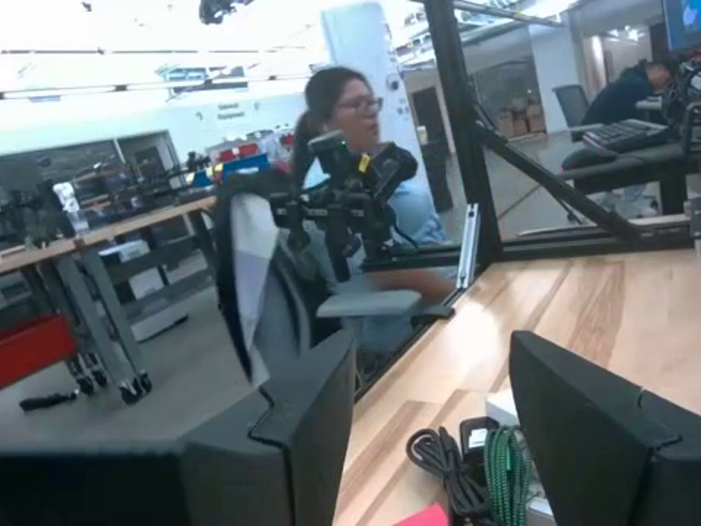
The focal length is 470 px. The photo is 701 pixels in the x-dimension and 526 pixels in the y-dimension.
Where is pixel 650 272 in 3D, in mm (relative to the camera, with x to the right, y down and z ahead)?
(391, 12, 587)

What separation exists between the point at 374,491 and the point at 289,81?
4.568m

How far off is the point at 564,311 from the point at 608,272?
0.126 m

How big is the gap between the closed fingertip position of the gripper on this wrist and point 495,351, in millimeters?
441

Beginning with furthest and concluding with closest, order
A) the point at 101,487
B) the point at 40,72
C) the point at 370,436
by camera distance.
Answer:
the point at 40,72
the point at 370,436
the point at 101,487

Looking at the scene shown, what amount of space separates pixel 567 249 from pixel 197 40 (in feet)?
14.487

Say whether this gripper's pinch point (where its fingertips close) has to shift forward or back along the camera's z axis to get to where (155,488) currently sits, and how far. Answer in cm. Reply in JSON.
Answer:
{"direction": "back", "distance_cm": 7.0}

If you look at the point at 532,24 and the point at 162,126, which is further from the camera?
the point at 162,126

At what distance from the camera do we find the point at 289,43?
4.403m

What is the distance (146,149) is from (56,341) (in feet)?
8.084

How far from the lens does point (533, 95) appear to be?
3662 millimetres

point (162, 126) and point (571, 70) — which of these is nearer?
point (571, 70)

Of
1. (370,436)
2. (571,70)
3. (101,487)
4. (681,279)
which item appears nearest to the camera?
(101,487)

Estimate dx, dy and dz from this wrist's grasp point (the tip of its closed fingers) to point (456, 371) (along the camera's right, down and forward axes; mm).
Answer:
(95, 98, 395)

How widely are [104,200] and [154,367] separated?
1.108 metres

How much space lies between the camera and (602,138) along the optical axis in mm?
1126

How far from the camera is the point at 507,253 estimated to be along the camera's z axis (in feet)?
2.622

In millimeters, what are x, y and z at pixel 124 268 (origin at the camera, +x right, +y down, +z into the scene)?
(-1386, 32, 3048)

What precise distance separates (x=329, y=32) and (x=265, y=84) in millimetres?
1542

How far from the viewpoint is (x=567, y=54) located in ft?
11.484

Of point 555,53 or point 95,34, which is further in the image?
point 95,34

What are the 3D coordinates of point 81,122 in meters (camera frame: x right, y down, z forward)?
(-2.273, -1.195, 4.205)

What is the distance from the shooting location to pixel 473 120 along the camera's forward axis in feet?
2.449

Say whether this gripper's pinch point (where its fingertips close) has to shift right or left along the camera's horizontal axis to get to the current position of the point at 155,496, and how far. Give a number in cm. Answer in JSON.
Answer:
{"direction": "left", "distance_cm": 3.5}

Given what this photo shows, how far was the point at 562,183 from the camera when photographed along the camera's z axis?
72.1 cm

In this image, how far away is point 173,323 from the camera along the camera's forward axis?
12.932 feet

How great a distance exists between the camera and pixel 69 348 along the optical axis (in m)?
2.362
